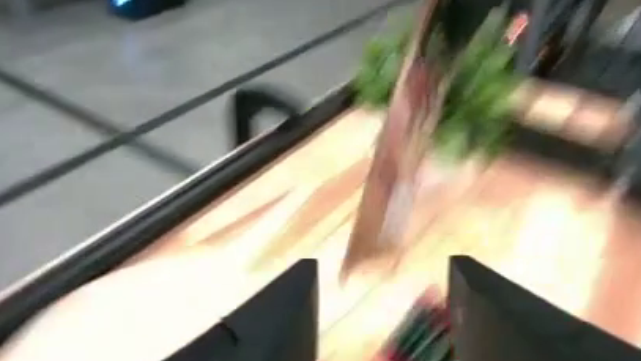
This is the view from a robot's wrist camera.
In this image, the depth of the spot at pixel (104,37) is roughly 2.87 metres.
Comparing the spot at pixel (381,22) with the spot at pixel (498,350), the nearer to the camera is the spot at pixel (498,350).
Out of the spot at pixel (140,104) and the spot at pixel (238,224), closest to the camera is the spot at pixel (238,224).
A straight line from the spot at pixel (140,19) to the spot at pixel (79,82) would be 0.86 metres long.
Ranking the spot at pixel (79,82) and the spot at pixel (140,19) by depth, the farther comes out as the spot at pixel (140,19).
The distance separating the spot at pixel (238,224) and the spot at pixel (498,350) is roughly 0.38 metres.
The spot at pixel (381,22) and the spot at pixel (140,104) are 1.65 metres apart.
